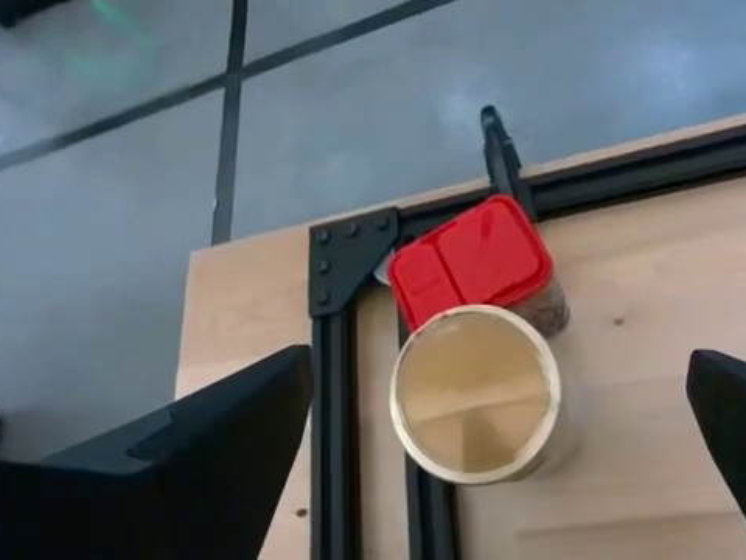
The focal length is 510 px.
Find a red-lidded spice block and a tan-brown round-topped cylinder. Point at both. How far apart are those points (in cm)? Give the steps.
Red-lidded spice block: at (477, 262), depth ≈ 21.0 cm
Tan-brown round-topped cylinder: at (474, 383), depth ≈ 16.7 cm
Gap in the image plane ≈ 4.2 cm
Depth gap = 21.0 - 16.7 = 4.3 cm
Straight-line distance = √(gap in the image plane² + depth gap²) = √(4.2² + 4.3²) = 6.0 cm
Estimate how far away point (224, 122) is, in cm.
163.3
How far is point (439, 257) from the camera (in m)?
0.217
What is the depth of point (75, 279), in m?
1.619
